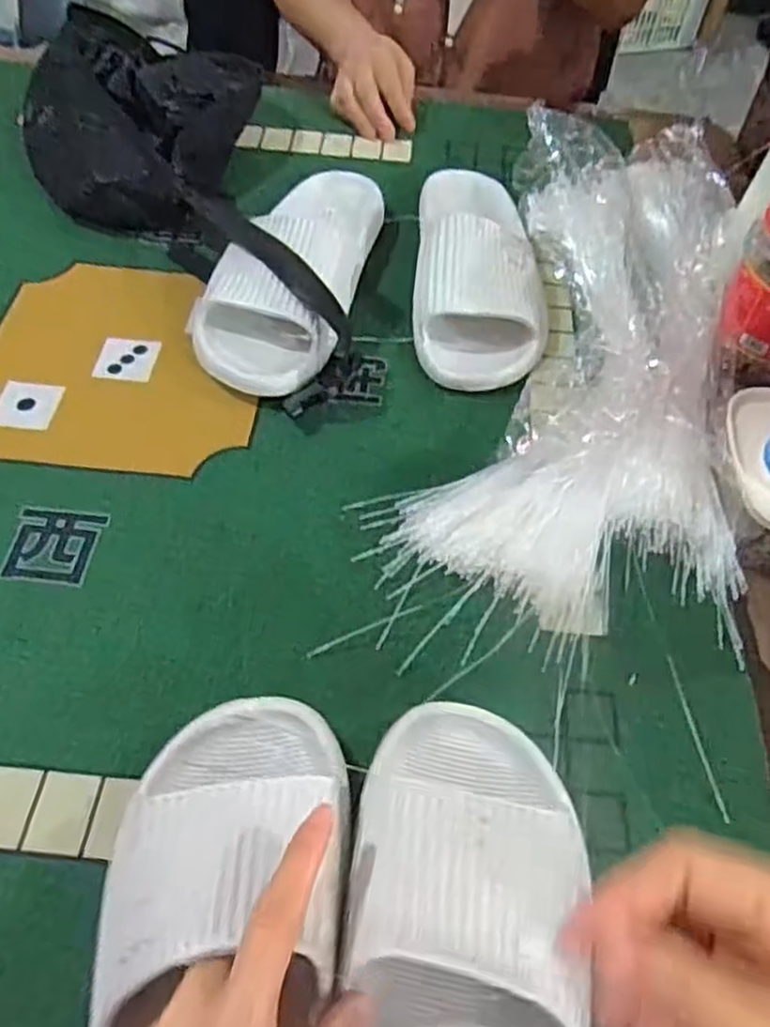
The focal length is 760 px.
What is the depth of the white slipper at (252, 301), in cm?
60.5
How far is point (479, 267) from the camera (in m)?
0.579
